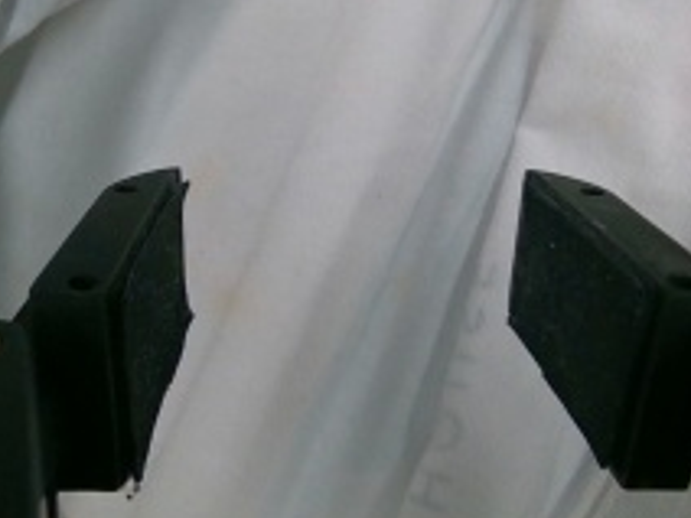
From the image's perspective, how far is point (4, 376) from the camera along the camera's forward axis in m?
0.067

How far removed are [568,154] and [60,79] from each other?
13.5cm

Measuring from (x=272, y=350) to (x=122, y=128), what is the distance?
0.073 metres

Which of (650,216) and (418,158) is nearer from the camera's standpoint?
(650,216)

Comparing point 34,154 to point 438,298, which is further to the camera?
point 34,154

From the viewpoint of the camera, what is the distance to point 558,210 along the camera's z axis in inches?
3.86

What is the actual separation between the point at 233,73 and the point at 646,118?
10.1 cm

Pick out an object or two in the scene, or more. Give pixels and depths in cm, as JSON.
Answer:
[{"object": "white fabric", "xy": [350, 47], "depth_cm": 18.2}]

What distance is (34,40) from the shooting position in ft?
0.625

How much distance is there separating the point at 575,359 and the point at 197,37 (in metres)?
0.136

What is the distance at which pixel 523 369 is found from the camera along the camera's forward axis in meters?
0.148

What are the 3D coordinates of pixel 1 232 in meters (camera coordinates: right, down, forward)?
(-0.095, -0.007, 0.189)

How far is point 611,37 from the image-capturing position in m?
0.150

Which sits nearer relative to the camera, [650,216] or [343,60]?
[650,216]

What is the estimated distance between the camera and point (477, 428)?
5.63 inches

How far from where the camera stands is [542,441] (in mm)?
148

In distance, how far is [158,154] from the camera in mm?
187

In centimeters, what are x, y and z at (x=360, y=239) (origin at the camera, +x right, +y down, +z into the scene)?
(0.3, -0.5, 18.0)
